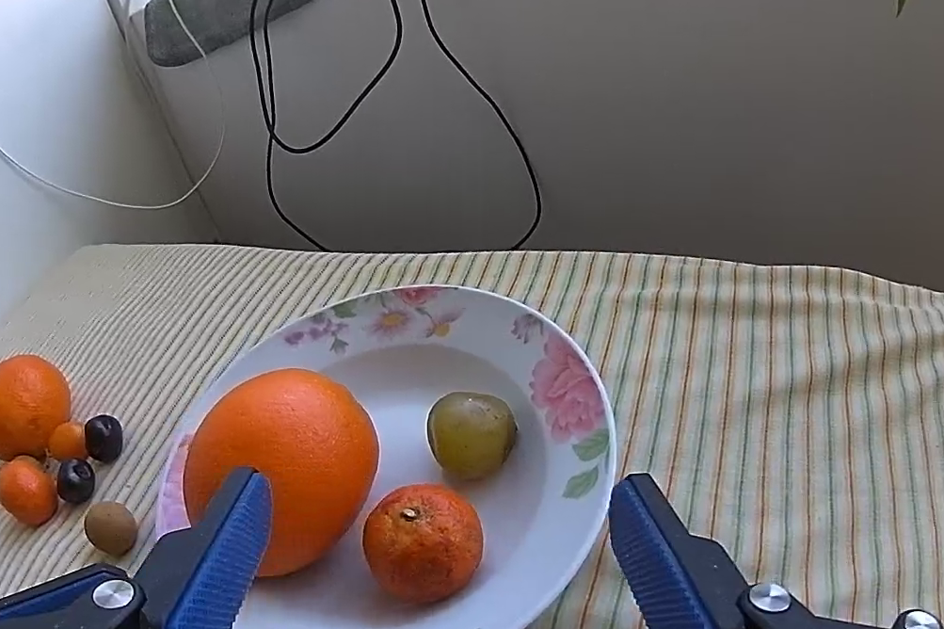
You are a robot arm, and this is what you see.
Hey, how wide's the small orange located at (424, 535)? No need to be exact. Around 4 centimetres.
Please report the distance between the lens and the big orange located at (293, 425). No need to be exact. Around 18 centimetres.
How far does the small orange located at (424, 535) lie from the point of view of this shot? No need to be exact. Around 17 centimetres.
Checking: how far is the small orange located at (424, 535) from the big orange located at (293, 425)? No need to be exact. Around 5 centimetres.
